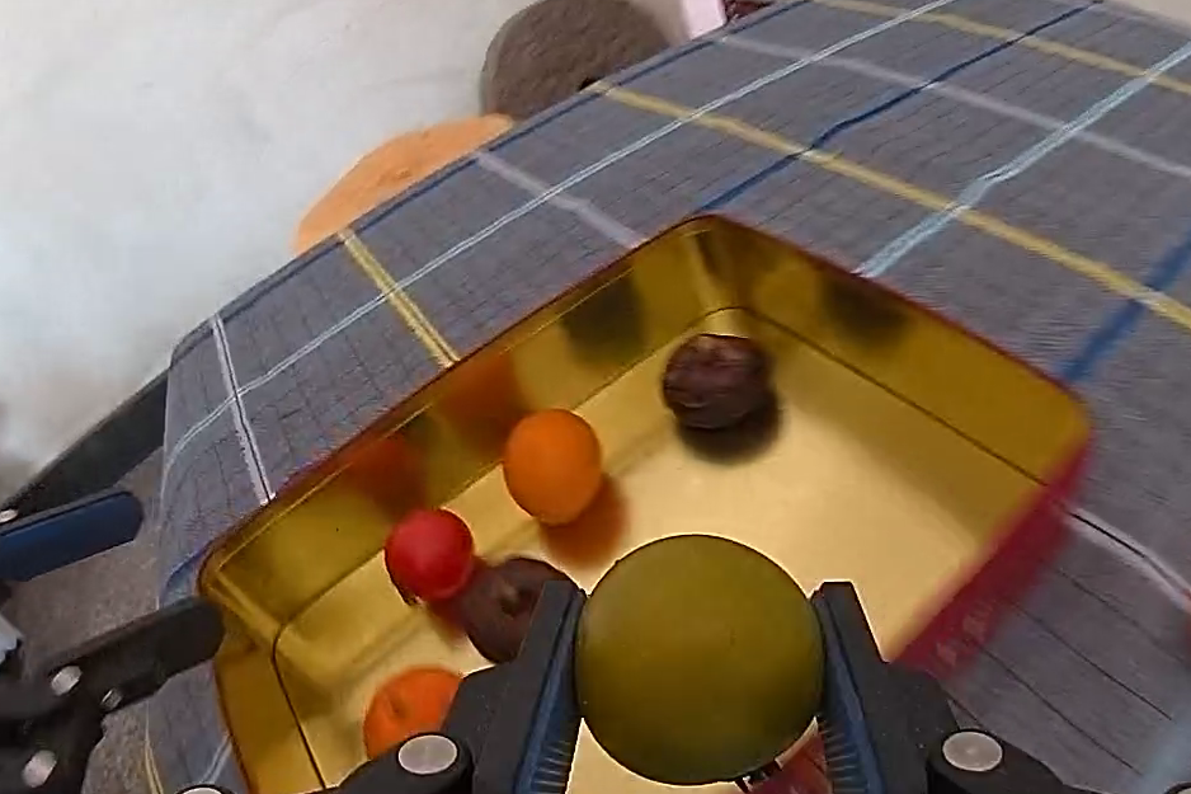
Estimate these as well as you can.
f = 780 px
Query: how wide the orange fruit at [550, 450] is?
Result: about 33 mm
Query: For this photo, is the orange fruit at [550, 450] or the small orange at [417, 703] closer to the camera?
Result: the small orange
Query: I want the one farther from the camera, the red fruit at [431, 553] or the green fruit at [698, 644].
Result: the red fruit
